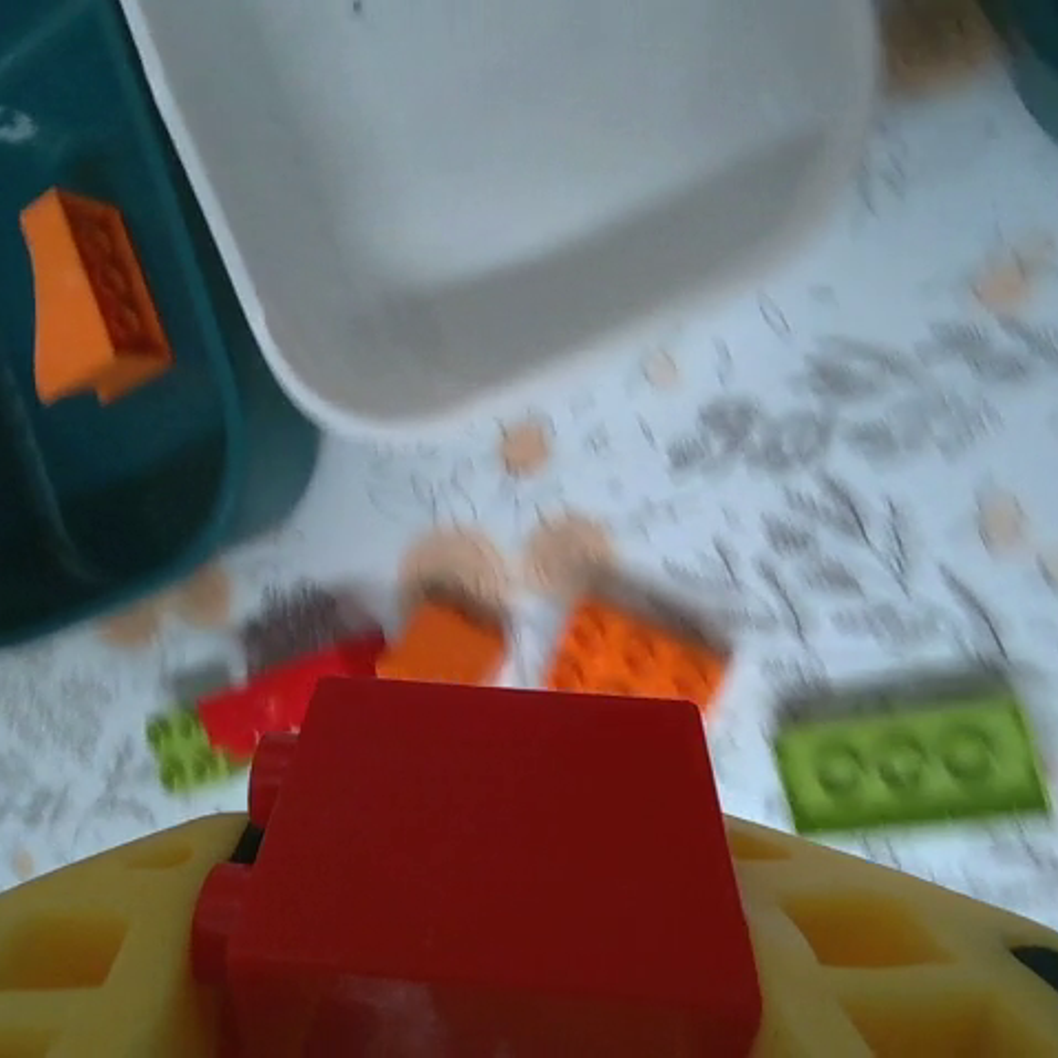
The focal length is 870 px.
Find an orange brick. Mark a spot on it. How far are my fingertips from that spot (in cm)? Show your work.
Where the fingertips would meet: pixel (459, 855), depth ≈ 9.3 cm
Orange brick: pixel (445, 648), depth ≈ 27.3 cm
Ahead = object depth - fingertip depth = 27.3 - 9.3 = 18.0 cm
Right of the fingertips ≈ -0.2 cm
Down from the fingertips ≈ 0.3 cm
Total distance = √(ahead² + right² + down²) = √(18.0² + (-0.2)² + 0.3²) = 18.0 cm
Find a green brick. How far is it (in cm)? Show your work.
Position in the image: (944, 760)
Opposite edges: (903, 706), (917, 822)
Apparent size = √((917 - 903)² + (822 - 706)²) = 117 px
Real size ≈ 3.2 cm
Distance = focal length · real size / apparent size = 870 · 3.2 / 117 = 23.8 cm
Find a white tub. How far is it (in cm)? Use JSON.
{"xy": [469, 197], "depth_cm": 27.5}
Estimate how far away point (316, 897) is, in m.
0.06
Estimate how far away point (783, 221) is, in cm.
23.4
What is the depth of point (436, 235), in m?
0.28
